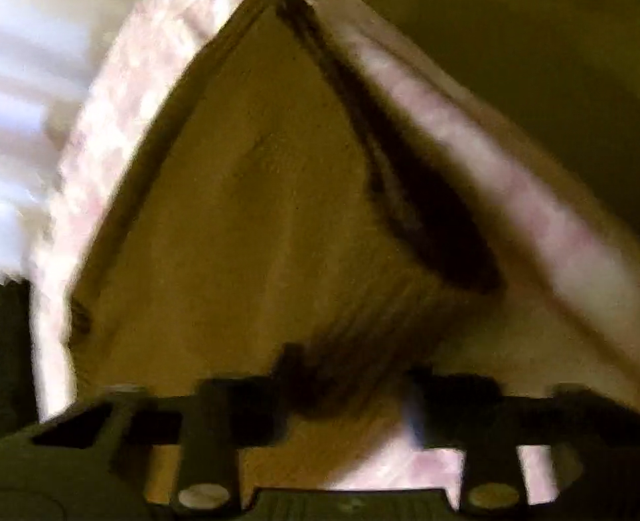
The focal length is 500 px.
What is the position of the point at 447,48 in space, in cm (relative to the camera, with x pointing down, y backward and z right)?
(-41.2, -88.4, 24.3)

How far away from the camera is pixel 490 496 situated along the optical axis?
6.2 cm

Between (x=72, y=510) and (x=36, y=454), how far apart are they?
0.01 m

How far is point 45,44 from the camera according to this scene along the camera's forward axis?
0.90 metres

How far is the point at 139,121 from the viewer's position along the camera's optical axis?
15.29 inches

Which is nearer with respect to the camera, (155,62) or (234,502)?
(234,502)

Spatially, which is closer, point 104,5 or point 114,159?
point 114,159

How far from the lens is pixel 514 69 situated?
77.8 cm

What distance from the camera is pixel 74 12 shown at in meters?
0.89

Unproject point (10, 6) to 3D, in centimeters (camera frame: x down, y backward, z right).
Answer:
(-52.4, -80.3, -67.1)

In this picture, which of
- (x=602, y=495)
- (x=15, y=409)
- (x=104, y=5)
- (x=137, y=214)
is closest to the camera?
(x=602, y=495)

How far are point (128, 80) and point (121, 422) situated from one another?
0.45 metres

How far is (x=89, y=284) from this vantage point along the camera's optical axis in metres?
0.34

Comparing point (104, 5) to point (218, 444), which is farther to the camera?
point (104, 5)

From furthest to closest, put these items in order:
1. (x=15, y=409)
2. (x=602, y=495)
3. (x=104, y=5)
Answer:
(x=104, y=5) > (x=15, y=409) > (x=602, y=495)

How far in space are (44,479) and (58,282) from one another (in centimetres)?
55.5

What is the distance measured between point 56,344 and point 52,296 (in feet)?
0.23

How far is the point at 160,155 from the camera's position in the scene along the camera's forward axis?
303 millimetres

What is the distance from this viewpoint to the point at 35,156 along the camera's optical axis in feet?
3.51

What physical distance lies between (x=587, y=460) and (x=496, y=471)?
1.5cm

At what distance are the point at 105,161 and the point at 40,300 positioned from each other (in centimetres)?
30.2

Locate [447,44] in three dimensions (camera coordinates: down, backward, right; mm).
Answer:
(-421, -882, 244)

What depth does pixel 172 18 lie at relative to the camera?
0.41 metres
